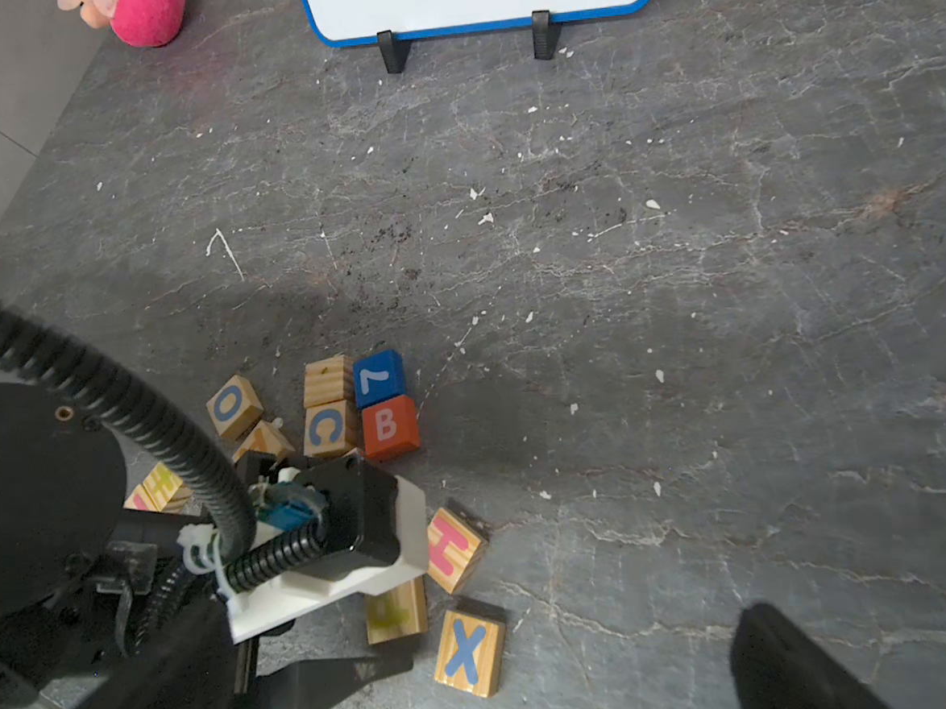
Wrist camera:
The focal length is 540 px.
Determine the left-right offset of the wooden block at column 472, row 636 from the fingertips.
1.0 cm to the left.
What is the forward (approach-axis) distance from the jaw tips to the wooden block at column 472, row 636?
Estimated 11.3 cm.
